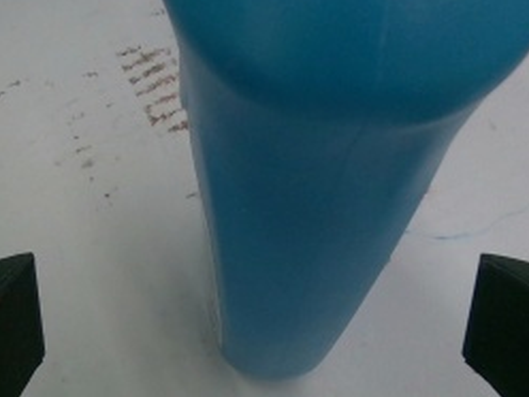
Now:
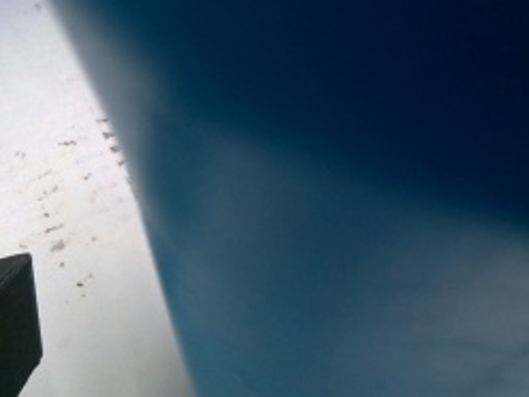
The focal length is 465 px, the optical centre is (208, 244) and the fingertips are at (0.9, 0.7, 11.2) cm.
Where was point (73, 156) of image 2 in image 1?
[96, 87]
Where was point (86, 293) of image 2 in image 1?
[113, 203]
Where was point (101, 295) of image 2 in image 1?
[126, 206]
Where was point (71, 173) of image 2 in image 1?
[95, 102]
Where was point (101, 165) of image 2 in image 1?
[121, 95]
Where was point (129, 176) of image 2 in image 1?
[147, 105]
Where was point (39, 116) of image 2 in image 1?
[64, 48]
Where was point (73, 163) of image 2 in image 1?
[97, 92]
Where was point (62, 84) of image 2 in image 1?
[83, 18]
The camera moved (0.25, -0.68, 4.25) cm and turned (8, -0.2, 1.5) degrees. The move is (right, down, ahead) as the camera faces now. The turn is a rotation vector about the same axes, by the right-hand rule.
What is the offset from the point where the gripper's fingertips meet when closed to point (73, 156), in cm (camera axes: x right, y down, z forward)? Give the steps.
Match in image 1: (96, 87)
Lens distortion: small
Without the rotation = (96, 87) rotated by (-8, 0.2, -1.5) degrees = (99, 159)
Parallax in x = 99 - 73 = 26 px
Pixels from centre = 99 - 208 = -109 px
Depth = (focal length * move right - pixels from centre * move ahead) / parallax = (465 * 0.25 - (-109) * 4.25) / 26 = (116.25 - (-463.25)) / 26 = 579.5 / 26 = 22.3 cm
Right of the camera = (x - centre x) * depth / focal length = (73 - 208) * 22.3 / 465 = -6.5 cm
Down from the camera = (y - centre y) * depth / focal length = (156 - 244) * 22.3 / 465 = -4.2 cm
Offset = (right, down, depth) - fingertips = (-6.5, -4.2, 22.3) - (0.9, 0.7, 11.2) = (-7.4, -4.9, 11.1) cm
Between the fingers? no
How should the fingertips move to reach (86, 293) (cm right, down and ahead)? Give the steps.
Match in image 1: (113, 203)
Lens distortion: small
Without the rotation = (113, 203) rotated by (-8, 0.2, -1.5) degrees = (115, 271)
Parallax in x = 115 - 86 = 29 px
Pixels from centre = 115 - 208 = -93 px
Depth = (focal length * move right - pixels from centre * move ahead) / parallax = (465 * 0.25 - (-93) * 4.25) / 29 = (116.25 - (-395.25)) / 29 = 511.5 / 29 = 17.6 cm
Right of the camera = (x - centre x) * depth / focal length = (86 - 208) * 17.6 / 465 = -4.6 cm
Down from the camera = (y - centre y) * depth / focal length = (293 - 244) * 17.6 / 465 = 1.9 cm
Offset = (right, down, depth) - fingertips = (-4.6, 1.9, 17.6) - (0.9, 0.7, 11.2) = (-5.5, 1.2, 6.4) cm
Between the fingers? no
